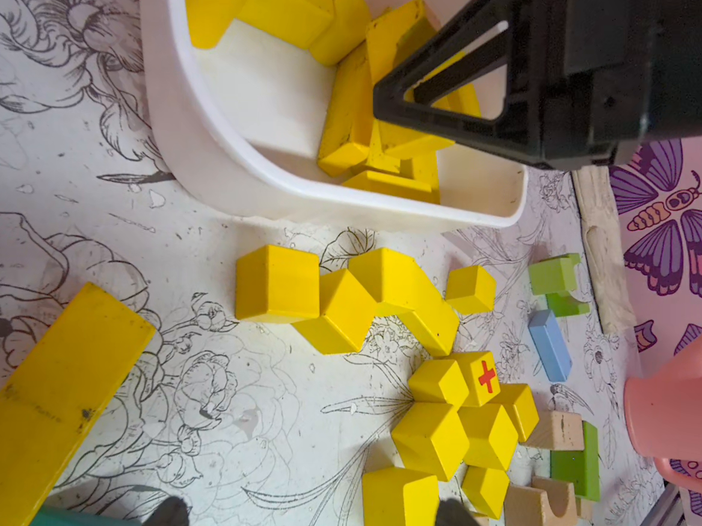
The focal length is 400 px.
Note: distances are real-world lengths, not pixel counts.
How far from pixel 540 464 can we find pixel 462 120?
31.6cm

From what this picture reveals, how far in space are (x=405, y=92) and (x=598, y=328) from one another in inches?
18.28

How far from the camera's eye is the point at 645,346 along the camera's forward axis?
0.665 metres

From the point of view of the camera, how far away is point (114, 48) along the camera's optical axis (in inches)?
6.99

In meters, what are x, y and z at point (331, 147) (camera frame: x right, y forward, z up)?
(-0.013, 0.238, 0.061)

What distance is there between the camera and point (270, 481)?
185 mm

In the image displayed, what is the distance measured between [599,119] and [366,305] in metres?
0.120

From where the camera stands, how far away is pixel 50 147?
152 millimetres

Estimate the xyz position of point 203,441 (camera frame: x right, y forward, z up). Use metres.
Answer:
(-0.066, 0.168, -0.074)

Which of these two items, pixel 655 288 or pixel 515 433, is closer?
pixel 515 433

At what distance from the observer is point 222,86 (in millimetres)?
208

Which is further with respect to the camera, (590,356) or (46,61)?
(590,356)

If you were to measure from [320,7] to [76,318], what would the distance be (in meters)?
0.191

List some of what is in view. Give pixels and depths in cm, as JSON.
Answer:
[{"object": "red-cross cube", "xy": [482, 375], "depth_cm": 27.5}]

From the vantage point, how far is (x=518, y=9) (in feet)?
0.516

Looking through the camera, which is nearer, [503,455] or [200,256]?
[200,256]

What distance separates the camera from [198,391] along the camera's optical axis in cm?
17.1

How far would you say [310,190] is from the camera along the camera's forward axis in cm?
15.0
